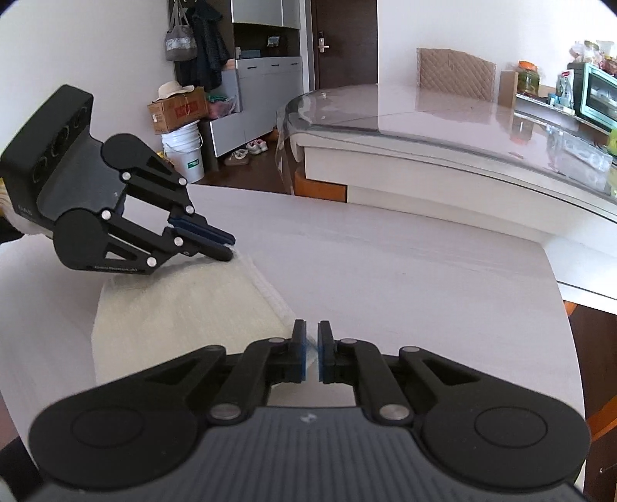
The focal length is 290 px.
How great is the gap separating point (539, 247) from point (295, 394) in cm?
30.3

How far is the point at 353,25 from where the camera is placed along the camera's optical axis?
7.955 feet

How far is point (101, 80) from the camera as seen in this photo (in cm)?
127.1

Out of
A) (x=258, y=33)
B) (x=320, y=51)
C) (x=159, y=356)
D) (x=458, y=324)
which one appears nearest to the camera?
(x=159, y=356)

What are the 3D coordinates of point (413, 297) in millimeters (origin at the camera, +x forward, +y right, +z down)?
(213, 81, 29)

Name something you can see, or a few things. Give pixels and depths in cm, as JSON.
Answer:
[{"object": "towel", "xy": [181, 309], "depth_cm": 19.6}, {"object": "white bucket", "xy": [185, 151], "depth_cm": 191.1}, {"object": "quilted chair", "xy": [455, 73], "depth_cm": 109.6}, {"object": "cardboard box", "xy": [176, 110], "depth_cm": 169.4}]

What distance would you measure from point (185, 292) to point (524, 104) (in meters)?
1.692

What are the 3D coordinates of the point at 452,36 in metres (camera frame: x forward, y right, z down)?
(1.075, 0.799, -1.247)

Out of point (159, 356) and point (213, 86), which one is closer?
point (159, 356)

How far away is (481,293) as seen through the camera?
20.9 centimetres

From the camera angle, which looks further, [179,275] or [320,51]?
[320,51]

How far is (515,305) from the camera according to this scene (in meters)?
0.193

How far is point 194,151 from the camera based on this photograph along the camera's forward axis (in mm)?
1979

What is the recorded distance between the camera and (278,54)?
2.694m

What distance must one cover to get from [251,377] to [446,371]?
0.059 meters

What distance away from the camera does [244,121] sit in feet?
7.624

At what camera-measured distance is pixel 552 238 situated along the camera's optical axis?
0.787ft

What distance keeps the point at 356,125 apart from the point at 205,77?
2.321m
